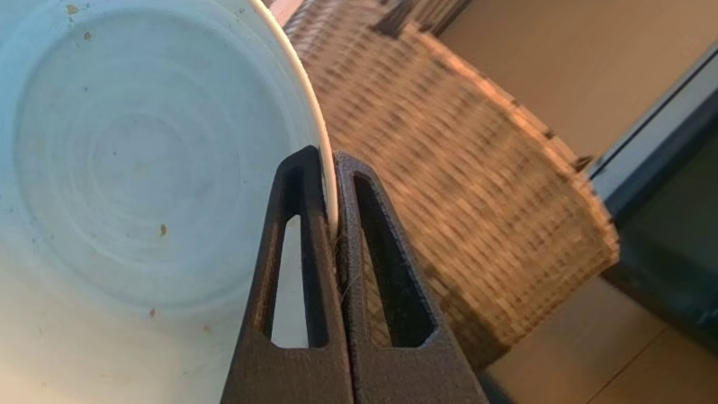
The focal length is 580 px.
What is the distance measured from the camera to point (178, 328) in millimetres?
179

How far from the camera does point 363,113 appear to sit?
0.509 meters

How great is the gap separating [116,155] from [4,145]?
0.034m

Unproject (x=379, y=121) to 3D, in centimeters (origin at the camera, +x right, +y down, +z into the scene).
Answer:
(1.5, -7.0, 50.5)

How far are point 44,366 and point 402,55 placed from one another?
395 millimetres

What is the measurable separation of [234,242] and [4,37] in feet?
0.287

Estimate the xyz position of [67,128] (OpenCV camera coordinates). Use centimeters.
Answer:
(-9.0, -2.3, 16.7)

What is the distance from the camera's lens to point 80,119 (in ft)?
0.545

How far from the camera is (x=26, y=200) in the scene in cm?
16.9

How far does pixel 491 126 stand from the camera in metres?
0.479

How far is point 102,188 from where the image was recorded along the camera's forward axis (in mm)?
174

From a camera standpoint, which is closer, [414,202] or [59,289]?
[59,289]

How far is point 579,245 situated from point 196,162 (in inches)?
16.20

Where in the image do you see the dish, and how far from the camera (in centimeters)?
[61, 169], 17.0 centimeters

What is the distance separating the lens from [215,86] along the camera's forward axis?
161mm

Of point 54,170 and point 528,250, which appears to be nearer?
point 54,170

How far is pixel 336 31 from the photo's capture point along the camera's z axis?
0.519 m
